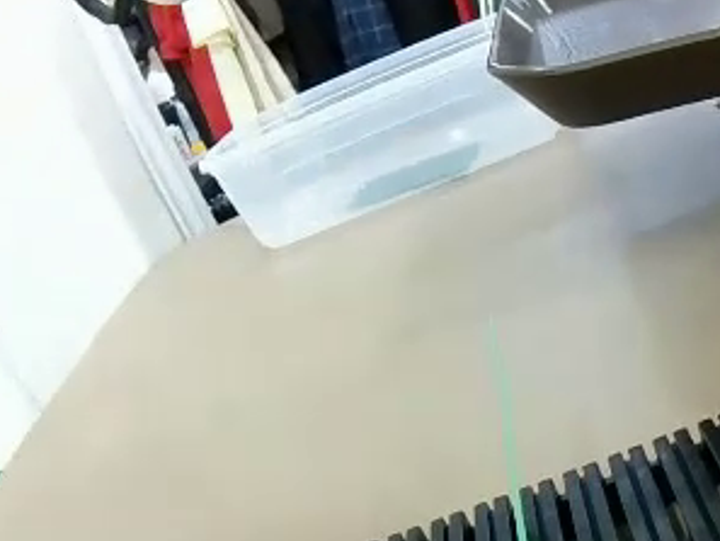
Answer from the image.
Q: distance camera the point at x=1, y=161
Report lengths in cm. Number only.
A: 193.4
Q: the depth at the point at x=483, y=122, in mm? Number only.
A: 723
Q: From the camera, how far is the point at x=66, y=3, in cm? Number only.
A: 201.3
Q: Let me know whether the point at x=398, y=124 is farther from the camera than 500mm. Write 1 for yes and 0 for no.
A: 1
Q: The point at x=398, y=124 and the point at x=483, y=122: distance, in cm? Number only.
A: 7.1
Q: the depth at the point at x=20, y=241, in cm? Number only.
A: 199.0
